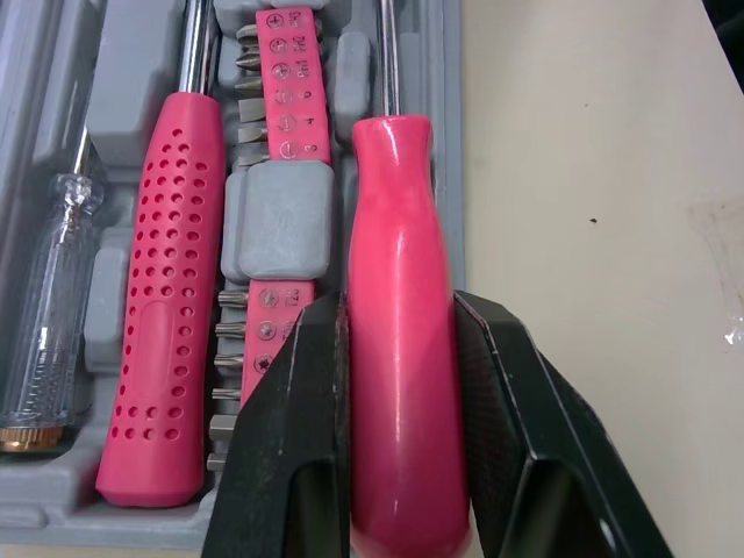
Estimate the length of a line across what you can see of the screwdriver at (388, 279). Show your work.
Actual span ≈ 2.0 cm
Opposite edges: (348, 281), (449, 277)
Apparent span = √((449 − 348)² + (281 − 277)²) = 101 px
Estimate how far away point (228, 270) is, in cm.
10.8
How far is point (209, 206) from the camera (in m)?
0.112
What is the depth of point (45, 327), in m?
0.109
